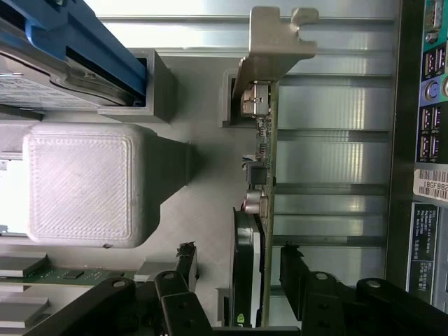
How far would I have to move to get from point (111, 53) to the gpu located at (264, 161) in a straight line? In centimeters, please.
~8.1 cm

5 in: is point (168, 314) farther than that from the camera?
no

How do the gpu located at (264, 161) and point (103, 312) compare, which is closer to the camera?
point (103, 312)

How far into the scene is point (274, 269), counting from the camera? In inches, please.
~8.3 in

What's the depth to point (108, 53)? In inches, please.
~4.3 in

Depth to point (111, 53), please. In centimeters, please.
~11.2 cm

